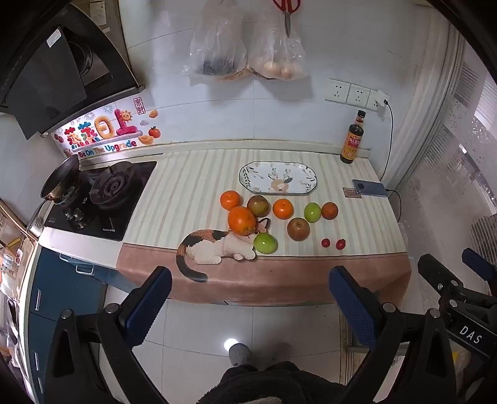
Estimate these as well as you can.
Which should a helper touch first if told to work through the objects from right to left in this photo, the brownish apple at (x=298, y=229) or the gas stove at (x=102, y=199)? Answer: the brownish apple
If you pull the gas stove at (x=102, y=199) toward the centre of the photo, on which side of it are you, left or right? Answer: right
